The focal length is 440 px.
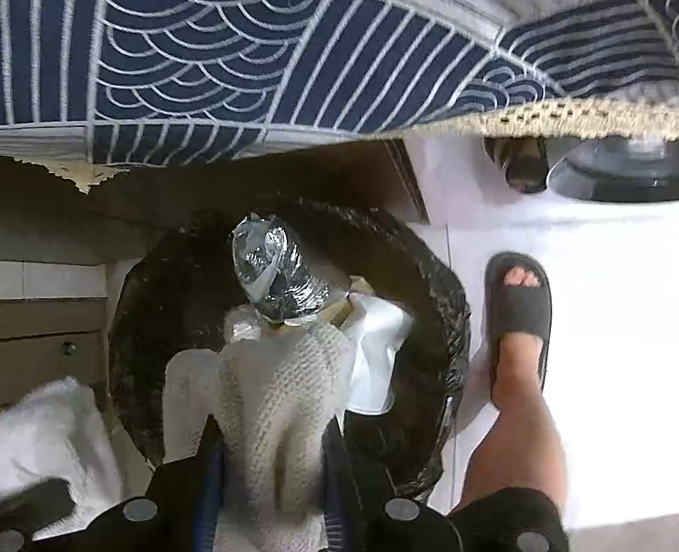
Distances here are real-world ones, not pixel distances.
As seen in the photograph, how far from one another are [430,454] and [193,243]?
215 millimetres

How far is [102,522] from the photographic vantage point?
0.07m

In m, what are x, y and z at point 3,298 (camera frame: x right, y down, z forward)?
(-0.628, 0.028, 0.650)

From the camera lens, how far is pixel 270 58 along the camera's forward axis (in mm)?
150

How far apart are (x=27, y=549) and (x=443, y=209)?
772 mm

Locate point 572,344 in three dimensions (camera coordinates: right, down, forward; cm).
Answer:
(42.6, 11.0, 70.5)

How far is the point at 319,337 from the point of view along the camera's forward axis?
11.5cm

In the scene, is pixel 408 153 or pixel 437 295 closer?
pixel 437 295

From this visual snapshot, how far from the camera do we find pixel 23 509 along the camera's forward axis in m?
0.11

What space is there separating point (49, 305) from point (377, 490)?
913 mm

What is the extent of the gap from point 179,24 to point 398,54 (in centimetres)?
8.6

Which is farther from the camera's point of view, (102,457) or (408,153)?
(408,153)

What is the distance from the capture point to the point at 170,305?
0.32 meters

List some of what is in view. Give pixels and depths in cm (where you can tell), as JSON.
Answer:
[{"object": "round black-lined trash bin", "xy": [420, 290]}, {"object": "blue patterned tablecloth", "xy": [200, 26], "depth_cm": 12.7}]

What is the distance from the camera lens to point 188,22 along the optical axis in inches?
4.87

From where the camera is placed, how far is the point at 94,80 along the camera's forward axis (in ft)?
0.42

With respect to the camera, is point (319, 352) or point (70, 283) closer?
point (319, 352)

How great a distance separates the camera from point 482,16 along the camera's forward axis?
144mm
